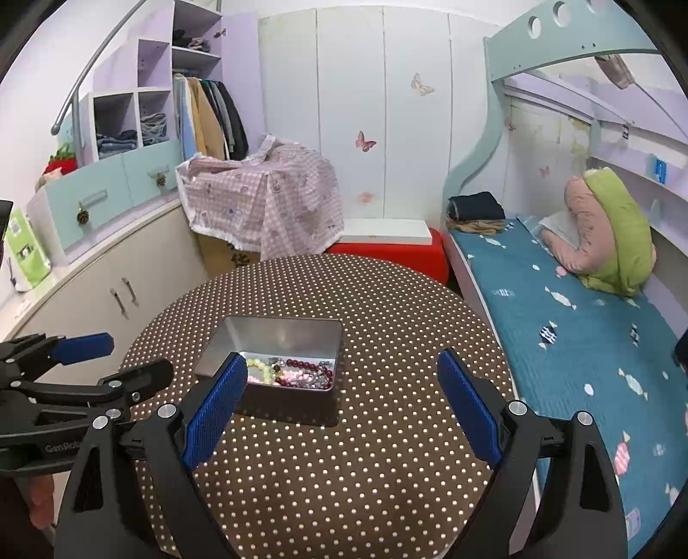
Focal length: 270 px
**Under 40 centimetres from the camera, the point at 399,502?**
yes

**In this photo, does the point at 244,396 lie less than 9.3 centimetres from the point the shot was taken from?**
no

**Which one's nearer, the point at 239,175 or the point at 294,162?**
the point at 239,175

**Which sits in front relative to the camera, the point at 266,430 or the point at 460,174?**
the point at 266,430

**How far from the camera would you say the point at 401,292 is?**
around 44.0 centimetres

**Give me the direct distance from the point at 239,175 to the point at 460,174.**
around 126.4 centimetres

